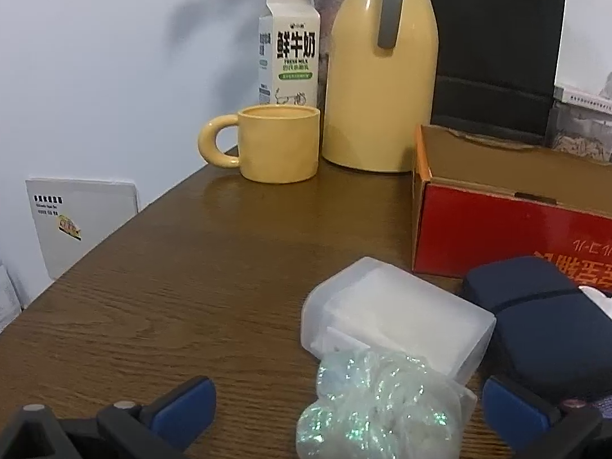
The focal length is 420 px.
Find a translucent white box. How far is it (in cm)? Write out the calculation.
Location: (402, 319)
Opposite edges: (304, 301), (491, 335)
Span in the image = √((491 - 304)² + (335 - 301)²) = 190 px
Actual span ≈ 9.8 cm
Distance = focal length · actual span / span in the image = 420 · 9.8 / 190 = 21.7 cm
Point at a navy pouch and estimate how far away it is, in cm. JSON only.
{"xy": [555, 326], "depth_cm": 19.8}
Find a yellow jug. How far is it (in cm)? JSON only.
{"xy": [381, 74], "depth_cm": 44.6}
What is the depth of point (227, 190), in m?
0.435
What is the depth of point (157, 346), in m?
0.224
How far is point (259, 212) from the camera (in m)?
0.392
